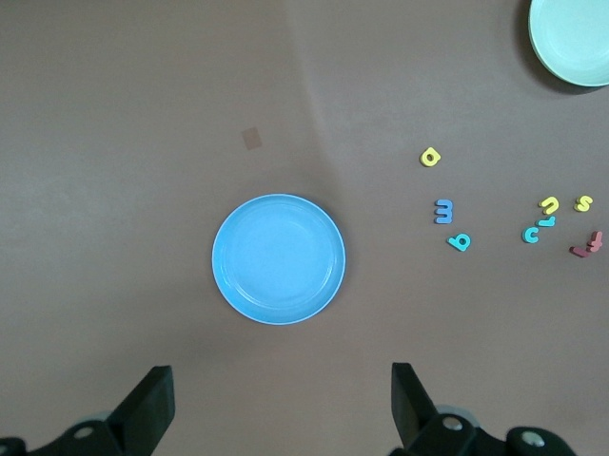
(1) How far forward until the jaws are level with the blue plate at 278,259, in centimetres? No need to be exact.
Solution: The blue plate at 278,259: 40 centimetres.
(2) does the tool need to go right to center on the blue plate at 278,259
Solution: No
